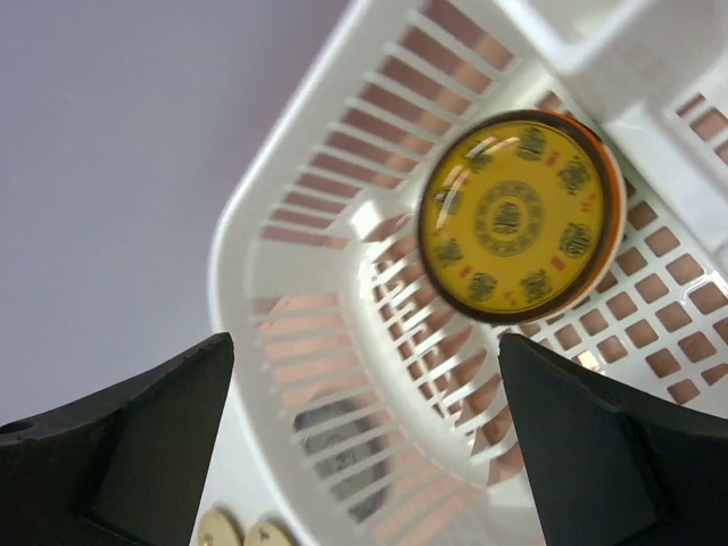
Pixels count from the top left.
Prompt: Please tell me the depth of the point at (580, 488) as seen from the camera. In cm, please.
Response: About 9.4 cm from the camera.

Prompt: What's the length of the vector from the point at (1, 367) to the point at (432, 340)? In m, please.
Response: I'd say 0.453 m.

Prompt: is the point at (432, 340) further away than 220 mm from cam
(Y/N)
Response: Y

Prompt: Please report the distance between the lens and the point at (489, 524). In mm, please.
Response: Depth: 361 mm.

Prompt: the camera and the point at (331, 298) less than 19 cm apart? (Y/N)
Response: N

